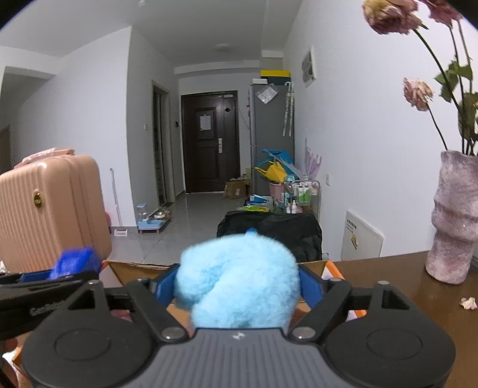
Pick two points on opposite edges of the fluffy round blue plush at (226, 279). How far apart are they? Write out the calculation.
Physical span ≈ 6.8 cm
Endpoints: (175, 279), (299, 281)
Apparent span = √((299 − 175)² + (281 − 279)²) = 124 px
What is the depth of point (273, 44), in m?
2.55
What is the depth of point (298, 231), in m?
1.01
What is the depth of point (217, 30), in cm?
229.4
